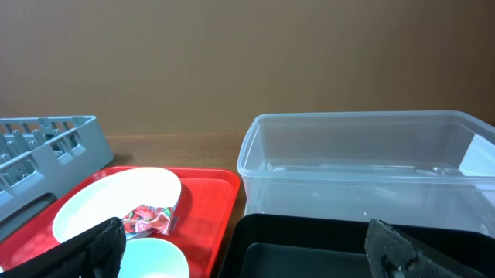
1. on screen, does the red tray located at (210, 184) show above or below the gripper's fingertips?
above
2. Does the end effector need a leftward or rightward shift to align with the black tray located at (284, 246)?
right
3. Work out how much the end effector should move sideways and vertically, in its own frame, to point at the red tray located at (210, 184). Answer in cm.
left 6.2 cm / down 18.4 cm
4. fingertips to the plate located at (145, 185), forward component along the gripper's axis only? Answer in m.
about 0.296 m
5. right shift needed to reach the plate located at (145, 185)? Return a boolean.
false
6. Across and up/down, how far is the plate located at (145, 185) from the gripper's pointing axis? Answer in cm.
left 17.9 cm / down 18.9 cm
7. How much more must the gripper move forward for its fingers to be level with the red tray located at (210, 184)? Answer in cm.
about 29.2 cm
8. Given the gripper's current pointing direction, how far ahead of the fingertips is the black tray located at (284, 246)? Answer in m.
about 0.153 m
